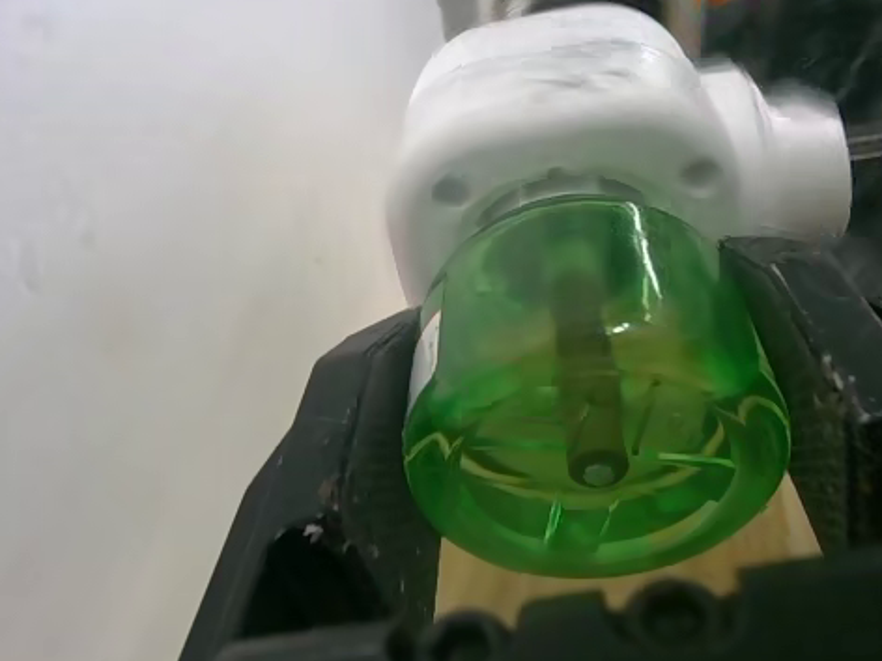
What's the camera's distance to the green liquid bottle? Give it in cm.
8.0

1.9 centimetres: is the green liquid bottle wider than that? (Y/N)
Y

